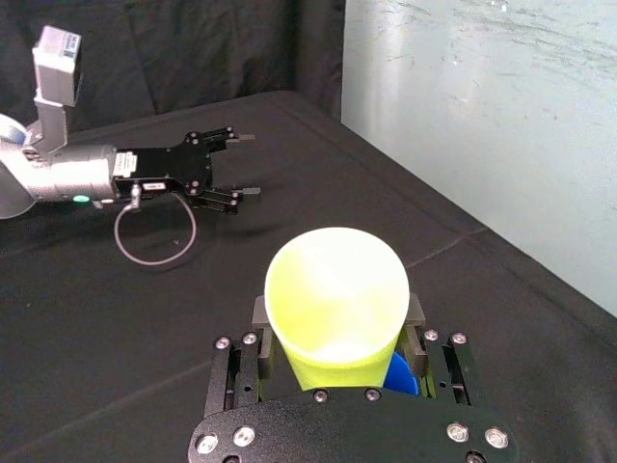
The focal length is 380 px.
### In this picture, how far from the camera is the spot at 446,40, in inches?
30.8 in

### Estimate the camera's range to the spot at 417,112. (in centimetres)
93.2 cm

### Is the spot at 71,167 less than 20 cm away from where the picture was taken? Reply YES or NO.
NO

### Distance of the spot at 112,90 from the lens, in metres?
0.711 m

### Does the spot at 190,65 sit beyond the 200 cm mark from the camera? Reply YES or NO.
NO

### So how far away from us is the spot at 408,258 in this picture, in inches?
17.7 in

